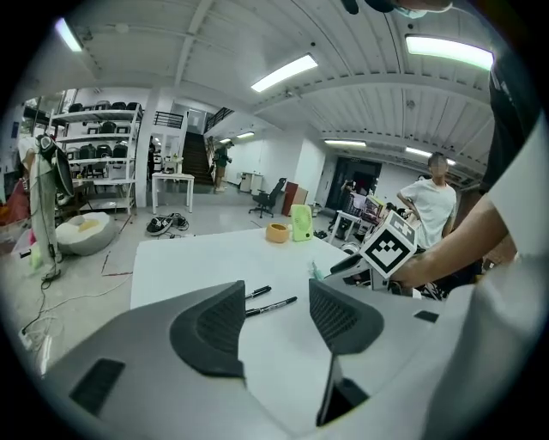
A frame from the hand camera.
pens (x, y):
<273, 307>
